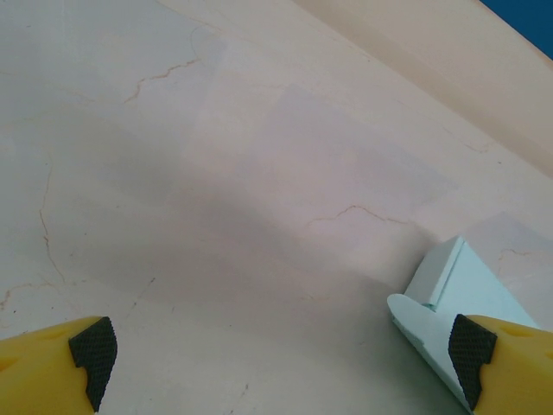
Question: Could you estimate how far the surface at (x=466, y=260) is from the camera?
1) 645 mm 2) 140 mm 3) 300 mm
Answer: 3

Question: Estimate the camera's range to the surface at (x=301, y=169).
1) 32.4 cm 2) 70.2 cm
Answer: 1

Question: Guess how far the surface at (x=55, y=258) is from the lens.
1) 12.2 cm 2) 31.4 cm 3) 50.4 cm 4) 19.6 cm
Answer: 4

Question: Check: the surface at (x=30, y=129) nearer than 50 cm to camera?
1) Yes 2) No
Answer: 1

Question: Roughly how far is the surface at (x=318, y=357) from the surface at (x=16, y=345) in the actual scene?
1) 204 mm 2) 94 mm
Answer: 1

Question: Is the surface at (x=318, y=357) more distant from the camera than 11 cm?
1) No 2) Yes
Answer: 2

